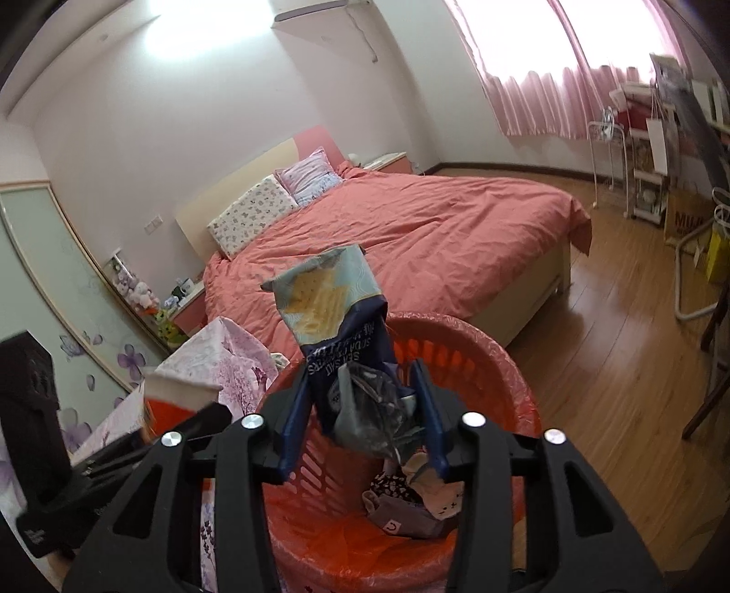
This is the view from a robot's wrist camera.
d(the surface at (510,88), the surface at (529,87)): 0.16 m
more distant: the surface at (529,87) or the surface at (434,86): The surface at (434,86)
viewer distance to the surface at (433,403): 0.08 m
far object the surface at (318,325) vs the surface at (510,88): The surface at (510,88)
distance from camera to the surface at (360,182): 1.81 m
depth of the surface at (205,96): 1.53 m
